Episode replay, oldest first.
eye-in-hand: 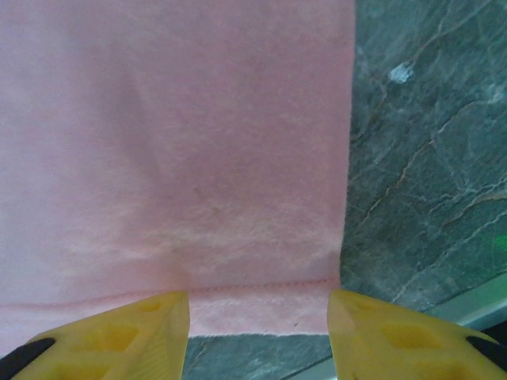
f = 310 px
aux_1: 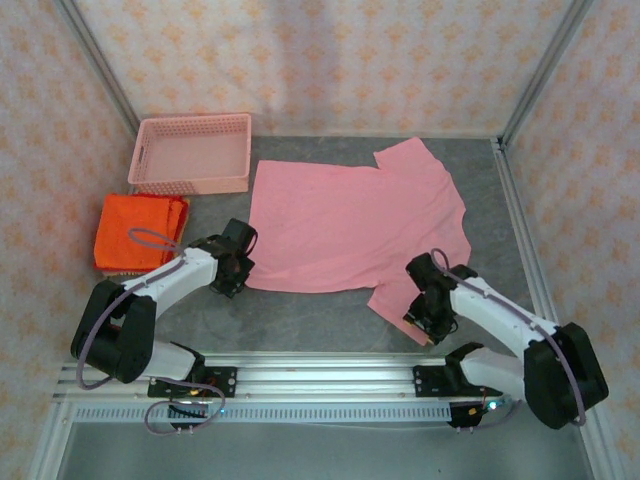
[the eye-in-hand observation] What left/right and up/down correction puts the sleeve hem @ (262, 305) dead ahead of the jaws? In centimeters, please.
right 0 / down 1
